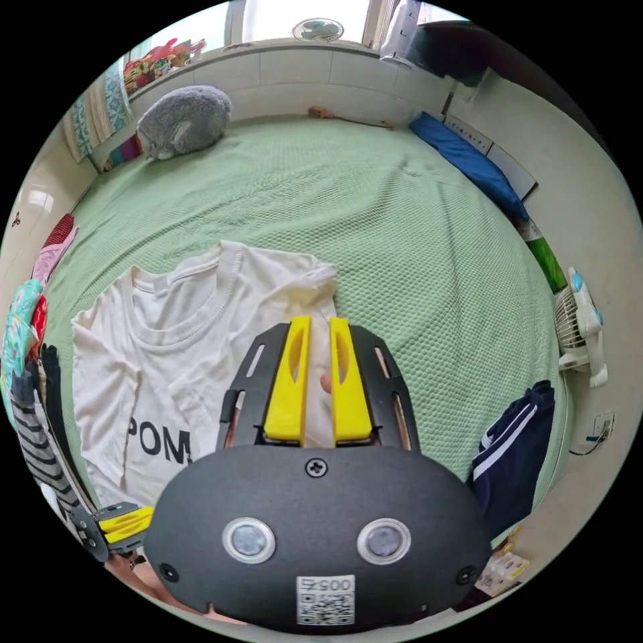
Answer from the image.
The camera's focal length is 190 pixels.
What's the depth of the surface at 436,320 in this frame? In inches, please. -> About 9.0 inches
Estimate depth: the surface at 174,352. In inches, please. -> About 7.6 inches
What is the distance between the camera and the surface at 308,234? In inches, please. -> About 10.3 inches
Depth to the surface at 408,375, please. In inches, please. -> About 8.0 inches
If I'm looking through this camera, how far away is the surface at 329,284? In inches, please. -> About 8.5 inches
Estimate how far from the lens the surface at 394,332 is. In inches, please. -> About 8.6 inches
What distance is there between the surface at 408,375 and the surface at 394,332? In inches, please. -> About 2.1 inches
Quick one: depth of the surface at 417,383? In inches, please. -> About 7.8 inches
